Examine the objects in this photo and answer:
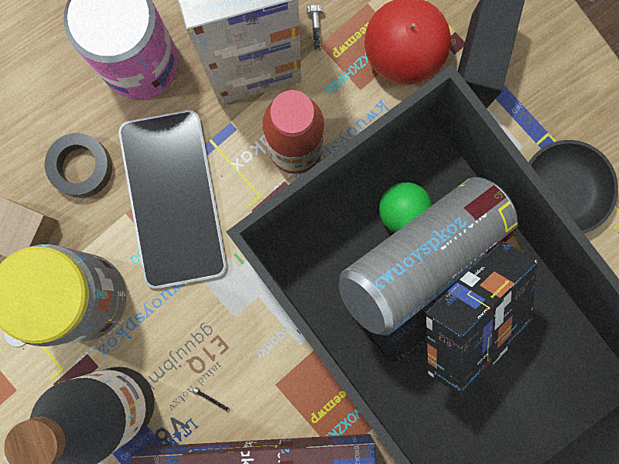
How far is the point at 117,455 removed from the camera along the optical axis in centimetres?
73.1

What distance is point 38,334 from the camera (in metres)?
0.606

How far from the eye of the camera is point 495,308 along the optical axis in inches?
23.79

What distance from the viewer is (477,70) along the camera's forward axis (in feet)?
2.280

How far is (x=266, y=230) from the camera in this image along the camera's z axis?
0.728 metres

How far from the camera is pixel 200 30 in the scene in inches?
22.02

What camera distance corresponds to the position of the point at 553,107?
756mm

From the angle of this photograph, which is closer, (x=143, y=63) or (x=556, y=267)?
(x=143, y=63)

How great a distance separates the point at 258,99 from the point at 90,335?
0.787ft

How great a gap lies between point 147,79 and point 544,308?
1.220 ft

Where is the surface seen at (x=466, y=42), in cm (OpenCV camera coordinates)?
(13.1, -15.8, 74.5)

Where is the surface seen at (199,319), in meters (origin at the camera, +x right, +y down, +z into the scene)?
(-0.091, 0.072, 0.740)

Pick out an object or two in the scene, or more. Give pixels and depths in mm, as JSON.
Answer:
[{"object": "bottle", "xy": [293, 131], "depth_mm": 615}]

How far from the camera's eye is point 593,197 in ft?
2.442

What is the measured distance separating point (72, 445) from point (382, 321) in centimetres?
21.0

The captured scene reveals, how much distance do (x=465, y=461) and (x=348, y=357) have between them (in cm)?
12.7

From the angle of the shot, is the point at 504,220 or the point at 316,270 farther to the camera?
the point at 316,270
